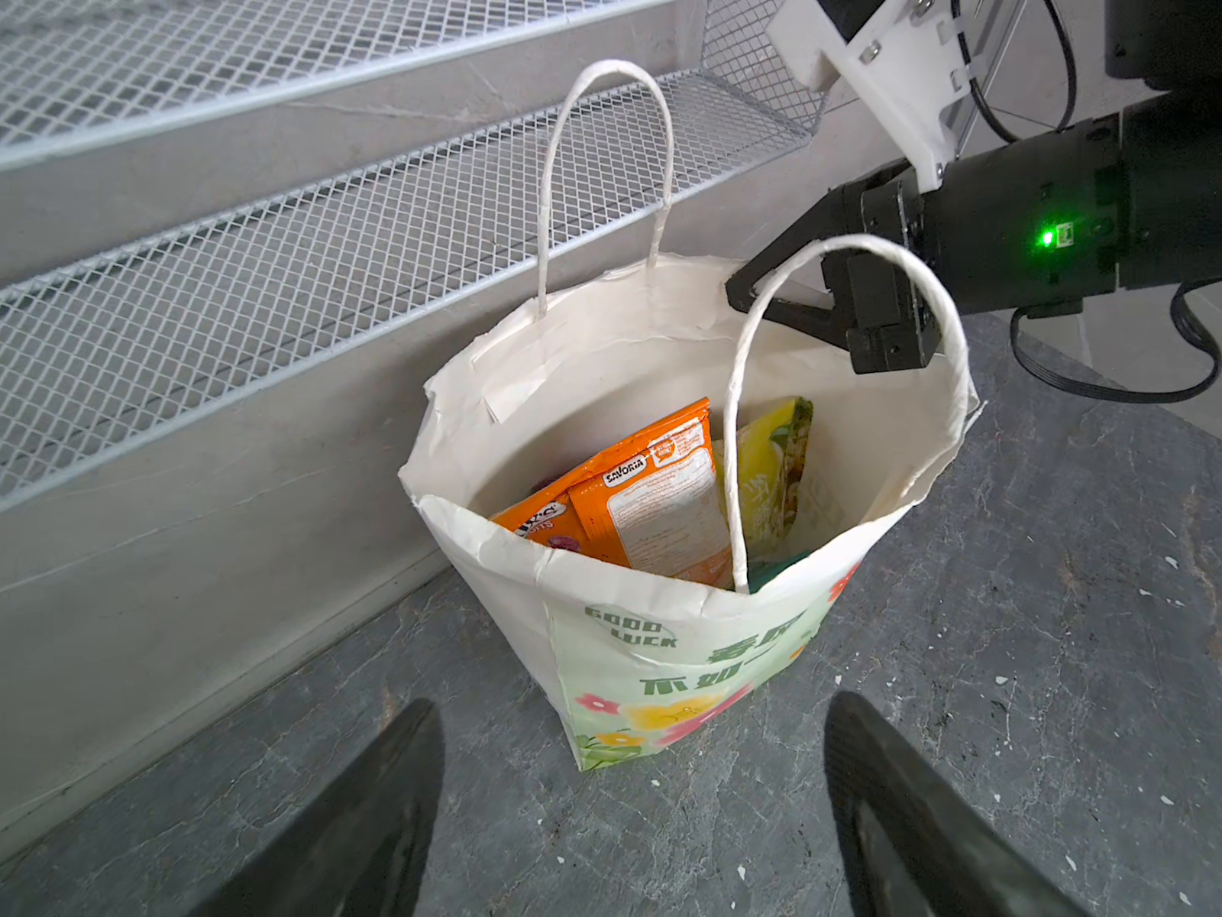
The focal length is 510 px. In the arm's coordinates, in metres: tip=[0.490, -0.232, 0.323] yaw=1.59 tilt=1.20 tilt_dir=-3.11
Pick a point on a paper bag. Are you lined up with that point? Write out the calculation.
Paper bag: at (683, 660)
Spot straight below the gripper: (648, 872)
Gap right in the picture ≈ 0.016 m
Gap up in the picture ≈ 0.045 m
Picture right, in the arm's axes = (cos(yaw), sin(yaw)) = (cos(1.59), sin(1.59)) = (-0.019, 1.000)
Picture up, in the arm's axes = (-sin(yaw), cos(yaw)) = (-1.000, -0.019)
Move = gap right * picture right + gap up * picture up = 0.016 * (-0.019, 1.000) + 0.045 * (-1.000, -0.019) = (-0.045, 0.015) m
Goal = tip + move = (0.490, -0.232) + (-0.045, 0.015) = (0.445, -0.217) m
Distance to move = sqrt((-0.045)^2 + 0.015^2) = 0.047 m
Lined up (within 0.02 m)? 0.047 >= 0.02, so no
